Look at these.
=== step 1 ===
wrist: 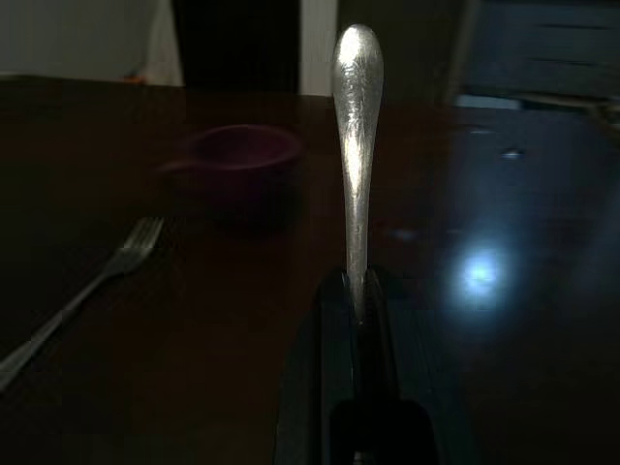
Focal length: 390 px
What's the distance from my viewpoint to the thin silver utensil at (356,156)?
Around 11.2 cm.
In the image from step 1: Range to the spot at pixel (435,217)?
Looks like 37.4 cm.
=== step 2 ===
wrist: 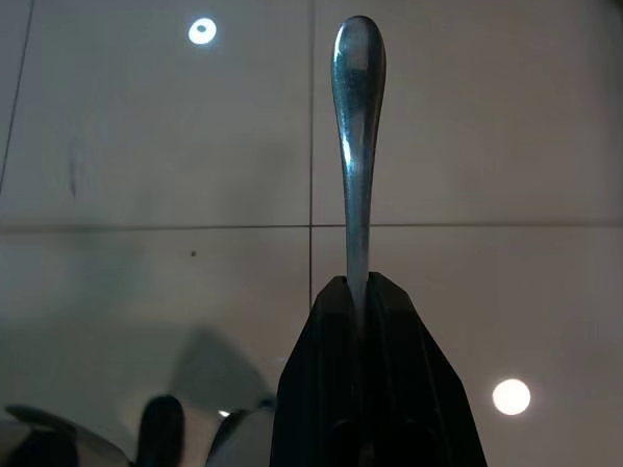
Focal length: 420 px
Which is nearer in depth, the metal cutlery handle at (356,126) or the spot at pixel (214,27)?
Should be the metal cutlery handle at (356,126).
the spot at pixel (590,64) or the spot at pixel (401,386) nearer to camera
The spot at pixel (401,386) sits closer.
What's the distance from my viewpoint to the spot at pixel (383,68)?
Around 10.8 cm.
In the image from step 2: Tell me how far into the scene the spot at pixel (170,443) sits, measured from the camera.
It's about 66.7 cm away.
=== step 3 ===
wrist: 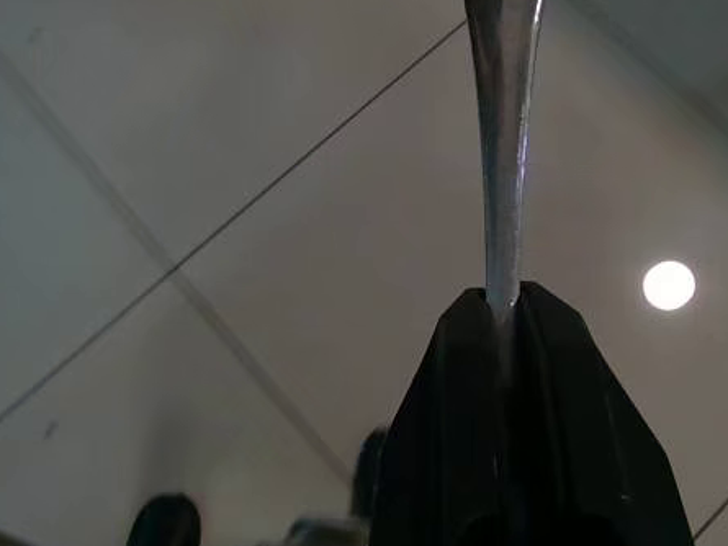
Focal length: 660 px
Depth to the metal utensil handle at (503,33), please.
That's 10.0 cm.
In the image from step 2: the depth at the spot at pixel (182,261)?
About 75.9 cm.
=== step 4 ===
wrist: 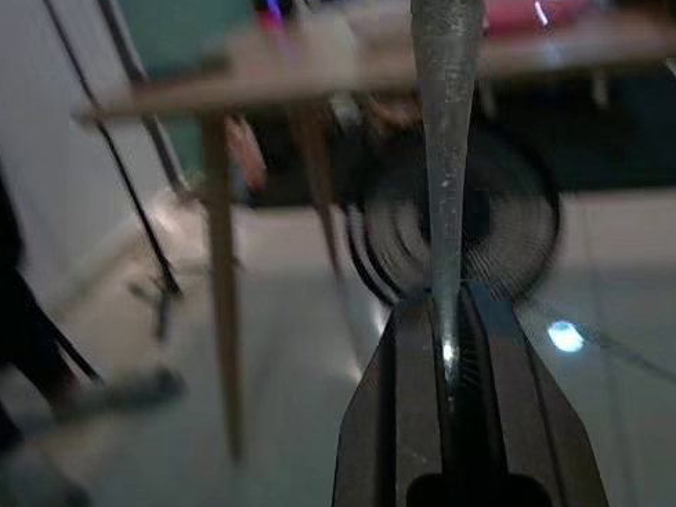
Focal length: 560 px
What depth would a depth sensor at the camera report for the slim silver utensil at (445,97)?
It's 10.4 cm away.
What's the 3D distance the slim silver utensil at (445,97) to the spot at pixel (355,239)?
Looks like 75.6 cm.
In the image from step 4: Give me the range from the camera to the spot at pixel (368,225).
86.3 cm.
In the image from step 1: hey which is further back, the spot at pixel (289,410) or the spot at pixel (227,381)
My answer is the spot at pixel (227,381).
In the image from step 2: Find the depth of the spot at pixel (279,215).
It's 75.1 cm away.
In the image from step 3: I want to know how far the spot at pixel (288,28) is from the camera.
It's roughly 85.3 cm from the lens.
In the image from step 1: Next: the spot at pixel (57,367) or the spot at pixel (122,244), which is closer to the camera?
Should be the spot at pixel (57,367).
